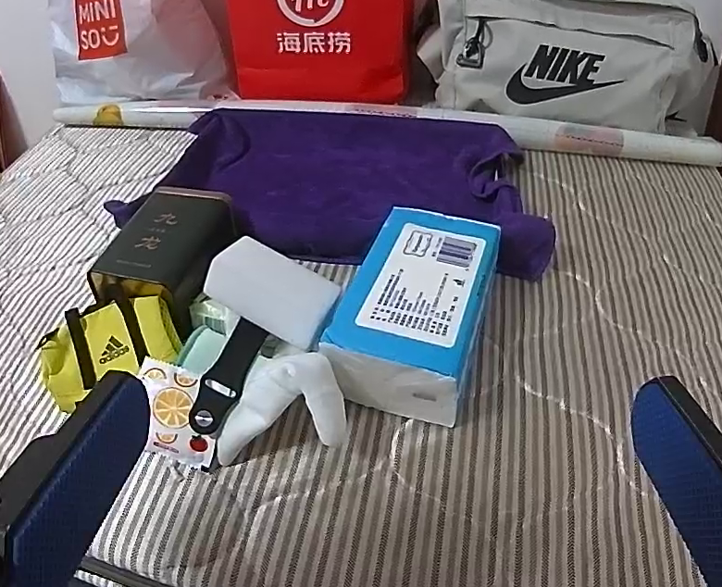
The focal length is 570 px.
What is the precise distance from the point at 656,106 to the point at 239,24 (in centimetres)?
53.5

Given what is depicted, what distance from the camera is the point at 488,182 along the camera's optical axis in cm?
53.0

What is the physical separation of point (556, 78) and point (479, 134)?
12.3 centimetres

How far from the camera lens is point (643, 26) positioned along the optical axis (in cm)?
56.8

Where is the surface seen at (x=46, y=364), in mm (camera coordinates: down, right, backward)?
(58, -227, -368)

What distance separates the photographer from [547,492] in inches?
13.00

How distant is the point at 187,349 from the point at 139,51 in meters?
0.455

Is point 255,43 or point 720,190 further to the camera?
point 255,43

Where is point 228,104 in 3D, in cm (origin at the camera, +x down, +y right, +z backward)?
(-22.6, -16.4, -65.4)

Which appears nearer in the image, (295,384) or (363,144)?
(295,384)

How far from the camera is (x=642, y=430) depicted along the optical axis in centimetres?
10.3

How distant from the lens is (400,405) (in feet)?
1.197

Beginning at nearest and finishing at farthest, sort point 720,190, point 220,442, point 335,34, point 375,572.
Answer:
1. point 375,572
2. point 220,442
3. point 720,190
4. point 335,34

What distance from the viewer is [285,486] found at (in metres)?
0.342

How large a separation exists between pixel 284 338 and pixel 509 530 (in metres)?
0.185

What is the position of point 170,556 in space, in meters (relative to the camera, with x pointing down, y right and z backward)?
(0.161, -0.114, -0.304)

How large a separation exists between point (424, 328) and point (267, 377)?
102mm

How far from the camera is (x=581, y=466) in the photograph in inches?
13.38

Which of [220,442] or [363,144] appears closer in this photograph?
[220,442]

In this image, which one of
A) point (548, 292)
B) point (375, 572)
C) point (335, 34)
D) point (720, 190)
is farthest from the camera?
point (335, 34)

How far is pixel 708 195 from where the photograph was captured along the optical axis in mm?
558

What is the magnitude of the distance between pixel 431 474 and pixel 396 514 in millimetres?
35

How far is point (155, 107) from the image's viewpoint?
0.671m
